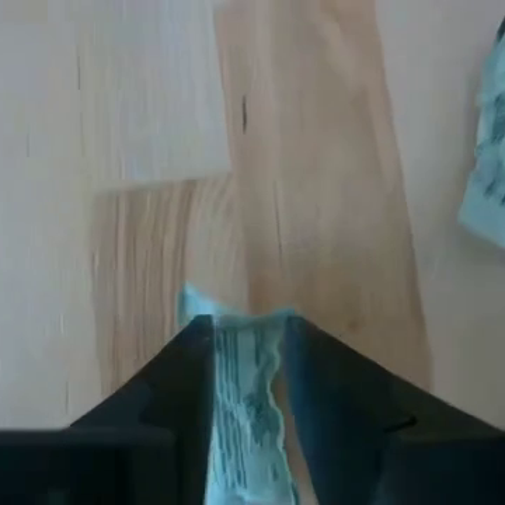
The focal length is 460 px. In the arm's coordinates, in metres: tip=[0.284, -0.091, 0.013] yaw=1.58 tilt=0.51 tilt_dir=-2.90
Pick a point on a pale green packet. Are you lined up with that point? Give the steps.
Pale green packet: pixel (250, 476)
Going straight down, the gripper lands at: (251, 335)
Gap right in the picture: about -0.001 m
Gap up in the picture: about -0.035 m
Picture right, in the arm's axes = (cos(yaw), sin(yaw)) = (cos(1.58), sin(1.58)) = (-0.009, 1.000)
Picture up, in the arm's axes = (-sin(yaw), cos(yaw)) = (-1.000, -0.009)
Move = gap right * picture right + gap up * picture up = -0.001 * (-0.009, 1.000) + (-0.035) * (-1.000, -0.009) = (0.035, -0.001) m
New position = tip + move = (0.284, -0.091) + (0.035, -0.001) = (0.319, -0.092) m
Length of the move = sqrt(0.035^2 + (-0.001)^2) = 0.035 m
Lined up (within 0.02 m)? 0.035 >= 0.02, so no
